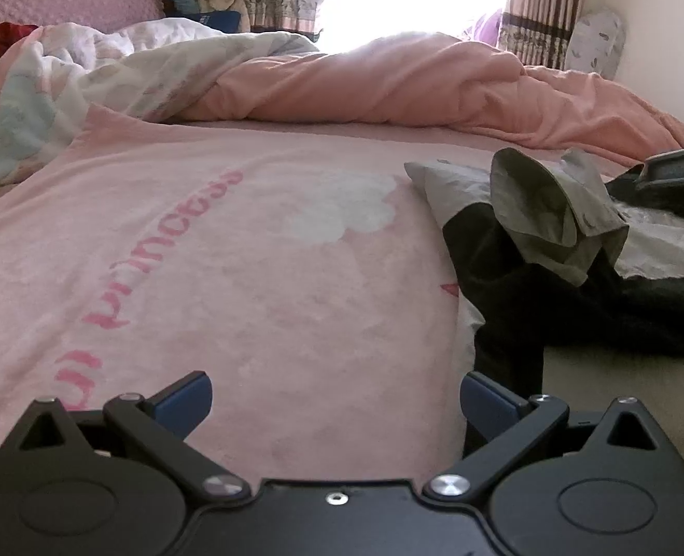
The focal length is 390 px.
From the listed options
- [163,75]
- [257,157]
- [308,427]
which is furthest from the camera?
[163,75]

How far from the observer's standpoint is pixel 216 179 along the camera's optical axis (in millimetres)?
353

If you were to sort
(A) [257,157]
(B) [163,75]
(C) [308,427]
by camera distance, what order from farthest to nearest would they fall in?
1. (B) [163,75]
2. (A) [257,157]
3. (C) [308,427]

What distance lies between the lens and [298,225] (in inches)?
11.72

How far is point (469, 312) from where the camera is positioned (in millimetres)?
206

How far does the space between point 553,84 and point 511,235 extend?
0.675m

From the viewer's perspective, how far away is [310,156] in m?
0.424

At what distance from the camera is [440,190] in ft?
1.007

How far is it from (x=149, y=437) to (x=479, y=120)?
667 mm

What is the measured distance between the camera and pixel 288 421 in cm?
16.5

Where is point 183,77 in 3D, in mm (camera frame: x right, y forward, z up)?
(-247, 523, 318)

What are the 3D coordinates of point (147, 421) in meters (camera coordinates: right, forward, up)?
(-0.046, 0.080, -0.034)

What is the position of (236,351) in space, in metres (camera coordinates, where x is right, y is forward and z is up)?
(-0.054, 0.194, -0.038)

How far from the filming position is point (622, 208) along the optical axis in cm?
37.8

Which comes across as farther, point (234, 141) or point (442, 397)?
point (234, 141)

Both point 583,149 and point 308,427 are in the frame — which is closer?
point 308,427

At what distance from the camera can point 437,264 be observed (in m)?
0.274

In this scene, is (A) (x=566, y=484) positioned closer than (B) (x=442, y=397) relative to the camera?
Yes

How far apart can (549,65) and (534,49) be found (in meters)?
0.148

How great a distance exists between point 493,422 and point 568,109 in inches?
29.70

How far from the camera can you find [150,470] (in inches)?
2.35

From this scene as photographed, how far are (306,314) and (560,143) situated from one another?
25.02 inches

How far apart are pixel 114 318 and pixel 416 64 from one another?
566mm
